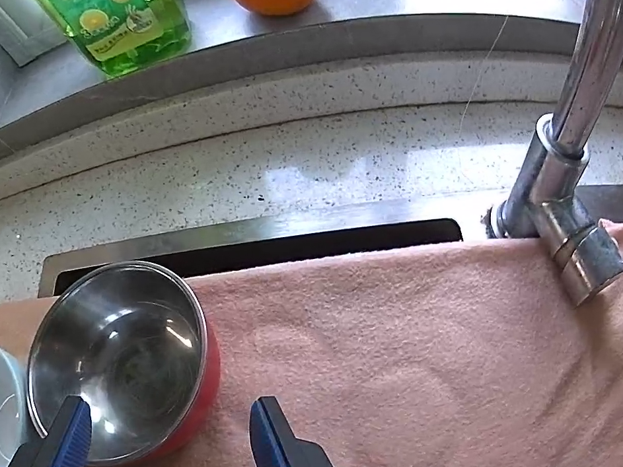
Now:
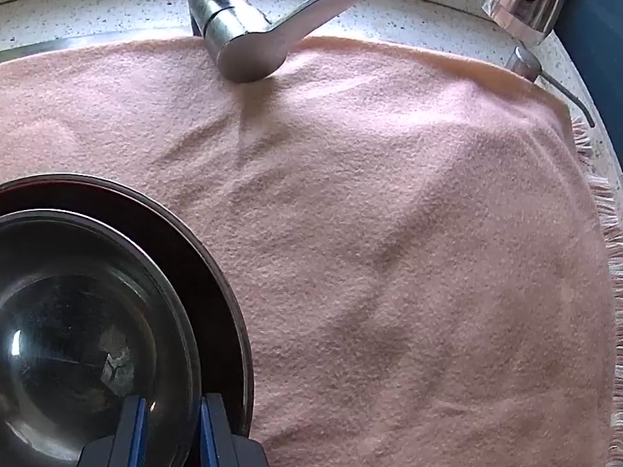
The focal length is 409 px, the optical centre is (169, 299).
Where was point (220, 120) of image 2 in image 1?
[577, 360]
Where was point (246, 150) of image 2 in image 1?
[599, 393]
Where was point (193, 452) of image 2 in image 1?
out of view
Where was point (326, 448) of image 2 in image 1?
out of view
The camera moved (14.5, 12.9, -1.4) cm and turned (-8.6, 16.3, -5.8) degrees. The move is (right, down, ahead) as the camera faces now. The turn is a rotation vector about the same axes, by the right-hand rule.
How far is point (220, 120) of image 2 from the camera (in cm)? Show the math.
Same point in image 1: (577, 360)
Lens distortion: too large to triangulate
Depth ≈ 21.4 cm
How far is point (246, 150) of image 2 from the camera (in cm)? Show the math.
Same point in image 1: (599, 393)
Lens distortion: too large to triangulate
Depth ≈ 20.7 cm
